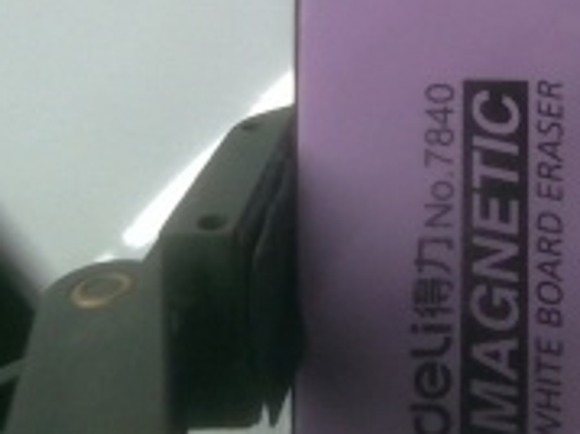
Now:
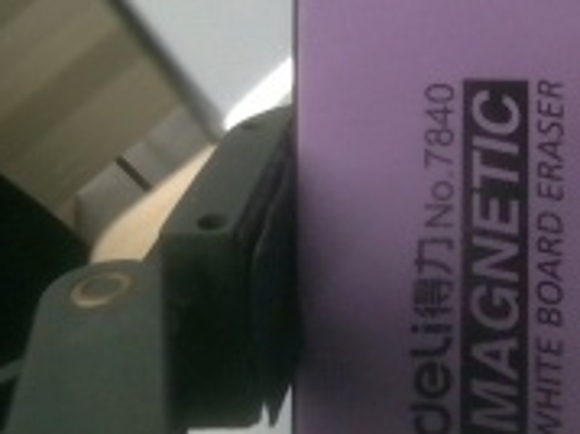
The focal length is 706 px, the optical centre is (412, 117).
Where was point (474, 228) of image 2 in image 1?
moved
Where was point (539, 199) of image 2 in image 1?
moved
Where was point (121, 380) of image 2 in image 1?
on the gripper
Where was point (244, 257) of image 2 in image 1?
on the gripper
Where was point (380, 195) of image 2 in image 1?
moved
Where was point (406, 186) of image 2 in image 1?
moved
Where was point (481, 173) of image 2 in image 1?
moved
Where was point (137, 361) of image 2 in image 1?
on the gripper
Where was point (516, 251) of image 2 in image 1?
moved
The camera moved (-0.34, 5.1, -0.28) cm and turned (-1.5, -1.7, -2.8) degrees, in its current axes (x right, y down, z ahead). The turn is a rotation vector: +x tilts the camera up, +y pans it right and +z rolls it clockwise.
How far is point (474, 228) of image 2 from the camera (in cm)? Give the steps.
Match in image 1: it moved, so can't triangulate
Depth by eye ≈ 8.4 cm
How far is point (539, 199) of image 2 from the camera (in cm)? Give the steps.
Match in image 1: it moved, so can't triangulate
Depth by eye ≈ 8.4 cm
